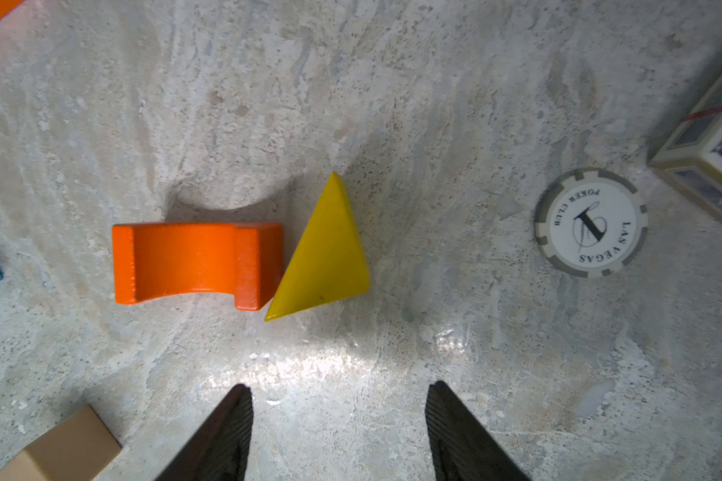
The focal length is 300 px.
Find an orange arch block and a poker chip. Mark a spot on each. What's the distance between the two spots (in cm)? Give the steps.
Orange arch block: at (171, 258), depth ≈ 11.7 cm
Poker chip: at (592, 210), depth ≈ 12.0 cm
Offset across the image ≈ 17.0 cm
Depth offset = 12.0 - 11.7 = 0.3 cm
Straight-line distance = sqrt(offset across the image^2 + depth offset^2) = sqrt(17.0^2 + 0.3^2) = 17.0 cm
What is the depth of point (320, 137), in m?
0.131
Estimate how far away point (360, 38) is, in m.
0.127
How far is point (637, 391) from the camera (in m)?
0.124
